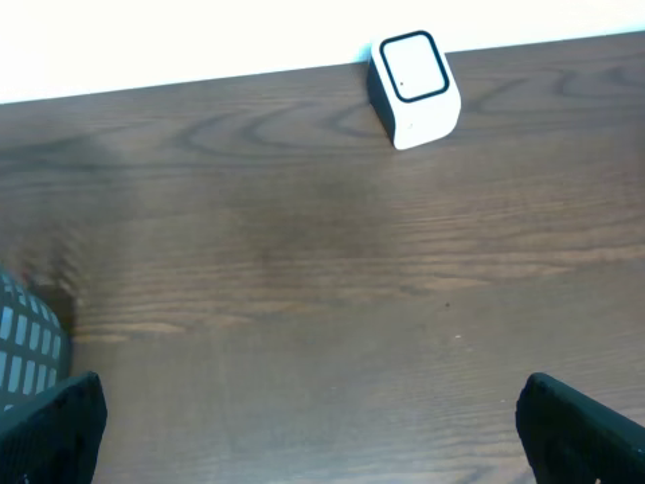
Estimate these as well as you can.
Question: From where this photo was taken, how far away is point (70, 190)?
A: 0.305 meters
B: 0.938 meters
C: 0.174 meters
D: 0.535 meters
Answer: D: 0.535 meters

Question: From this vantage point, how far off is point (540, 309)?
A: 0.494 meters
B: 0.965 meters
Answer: A: 0.494 meters

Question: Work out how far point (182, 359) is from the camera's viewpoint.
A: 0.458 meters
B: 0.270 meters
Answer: A: 0.458 meters

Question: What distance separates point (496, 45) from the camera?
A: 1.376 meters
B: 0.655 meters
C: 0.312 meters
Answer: B: 0.655 meters

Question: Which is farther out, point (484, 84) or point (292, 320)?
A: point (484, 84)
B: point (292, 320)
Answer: A: point (484, 84)

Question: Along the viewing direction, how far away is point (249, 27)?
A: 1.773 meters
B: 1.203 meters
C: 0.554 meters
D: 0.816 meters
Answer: C: 0.554 meters

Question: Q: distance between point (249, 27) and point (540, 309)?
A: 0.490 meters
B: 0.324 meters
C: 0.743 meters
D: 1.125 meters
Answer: A: 0.490 meters

